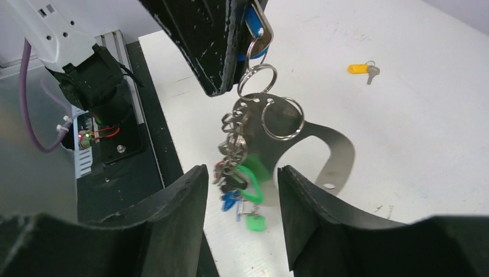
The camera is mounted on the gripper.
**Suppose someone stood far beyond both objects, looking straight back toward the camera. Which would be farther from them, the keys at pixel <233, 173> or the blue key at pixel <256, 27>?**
the blue key

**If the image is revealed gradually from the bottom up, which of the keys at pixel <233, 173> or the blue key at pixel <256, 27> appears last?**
the blue key

